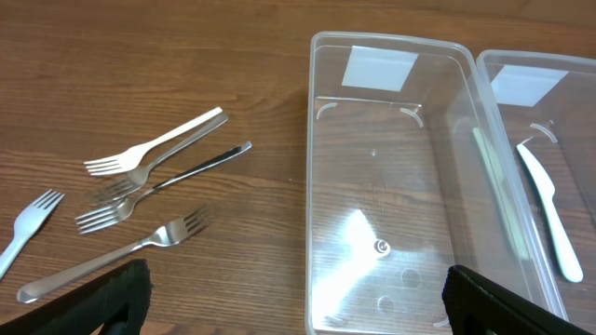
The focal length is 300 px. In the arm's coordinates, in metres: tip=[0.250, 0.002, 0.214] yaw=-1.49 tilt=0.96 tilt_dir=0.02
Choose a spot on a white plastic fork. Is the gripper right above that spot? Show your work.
White plastic fork: at (123, 162)
Going straight down, the gripper lands at: (277, 314)
Gap right in the picture ~ -0.185 m
Gap up in the picture ~ 0.155 m
Picture right, in the arm's axes = (cos(yaw), sin(yaw)) = (cos(-1.49), sin(-1.49)) = (0.081, -0.997)
Picture up, in the arm's axes = (-sin(yaw), cos(yaw)) = (0.997, 0.081)
Move = gap right * picture right + gap up * picture up = -0.185 * (0.081, -0.997) + 0.155 * (0.997, 0.081) = (0.140, 0.197) m
Target = tip + move = (0.250, 0.002) + (0.140, 0.197) = (0.390, 0.199) m
Length of the move = sqrt(0.140**2 + 0.197**2) = 0.242 m
Lined up (within 0.02 m)? 0.242 >= 0.02, so no
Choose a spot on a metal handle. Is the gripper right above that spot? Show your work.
Metal handle: at (32, 291)
Going straight down, the gripper lands at: (277, 314)
Gap right in the picture ~ -0.231 m
Gap up in the picture ~ 0.016 m
Picture right, in the arm's axes = (cos(yaw), sin(yaw)) = (cos(-1.49), sin(-1.49)) = (0.081, -0.997)
Picture up, in the arm's axes = (-sin(yaw), cos(yaw)) = (0.997, 0.081)
Move = gap right * picture right + gap up * picture up = -0.231 * (0.081, -0.997) + 0.016 * (0.997, 0.081) = (-0.003, 0.232) m
Target = tip + move = (0.250, 0.002) + (-0.003, 0.232) = (0.247, 0.234) m
Length of the move = sqrt((-0.003)**2 + 0.232**2) = 0.232 m
Lined up (within 0.02 m)? 0.232 >= 0.02, so no
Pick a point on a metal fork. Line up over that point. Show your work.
Metal fork: at (172, 233)
Going straight down, the gripper lands at: (277, 314)
Gap right in the picture ~ -0.113 m
Gap up in the picture ~ 0.075 m
Picture right, in the arm's axes = (cos(yaw), sin(yaw)) = (cos(-1.49), sin(-1.49)) = (0.081, -0.997)
Picture up, in the arm's axes = (-sin(yaw), cos(yaw)) = (0.997, 0.081)
Move = gap right * picture right + gap up * picture up = -0.113 * (0.081, -0.997) + 0.075 * (0.997, 0.081) = (0.066, 0.119) m
Target = tip + move = (0.250, 0.002) + (0.066, 0.119) = (0.316, 0.121) m
Length of the move = sqrt(0.066**2 + 0.119**2) = 0.136 m
Lined up before the move (within 0.02 m)? 0.136 >= 0.02, so no
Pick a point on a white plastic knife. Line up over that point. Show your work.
White plastic knife: at (563, 249)
Going straight down, the gripper lands at: (277, 314)
Gap right in the picture ~ 0.315 m
Gap up in the picture ~ 0.068 m
Picture right, in the arm's axes = (cos(yaw), sin(yaw)) = (cos(-1.49), sin(-1.49)) = (0.081, -0.997)
Picture up, in the arm's axes = (-sin(yaw), cos(yaw)) = (0.997, 0.081)
Move = gap right * picture right + gap up * picture up = 0.315 * (0.081, -0.997) + 0.068 * (0.997, 0.081) = (0.093, -0.309) m
Target = tip + move = (0.250, 0.002) + (0.093, -0.309) = (0.343, -0.307) m
Length of the move = sqrt(0.093**2 + (-0.309)**2) = 0.323 m
Lined up before the move (within 0.02 m)? 0.323 >= 0.02, so no
